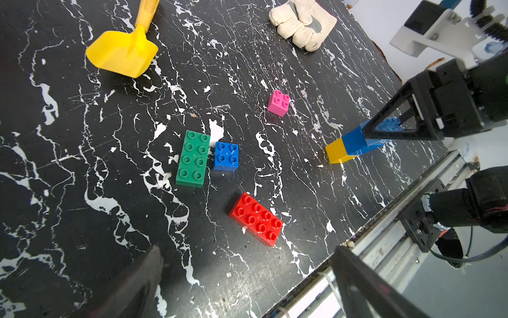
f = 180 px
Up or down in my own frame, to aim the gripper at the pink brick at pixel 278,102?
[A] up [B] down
A
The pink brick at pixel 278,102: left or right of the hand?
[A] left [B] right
B
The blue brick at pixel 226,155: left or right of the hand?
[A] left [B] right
A
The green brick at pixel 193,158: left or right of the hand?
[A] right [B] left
B
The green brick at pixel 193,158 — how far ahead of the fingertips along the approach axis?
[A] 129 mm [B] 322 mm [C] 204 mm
A
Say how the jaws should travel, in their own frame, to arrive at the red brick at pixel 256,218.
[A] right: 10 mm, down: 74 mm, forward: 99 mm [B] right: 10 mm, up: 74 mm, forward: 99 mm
A
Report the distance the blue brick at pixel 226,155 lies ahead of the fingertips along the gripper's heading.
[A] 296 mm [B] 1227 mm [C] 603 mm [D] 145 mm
D
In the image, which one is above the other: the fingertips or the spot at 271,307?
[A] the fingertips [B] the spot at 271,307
A
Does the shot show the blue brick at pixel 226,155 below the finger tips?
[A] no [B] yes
A
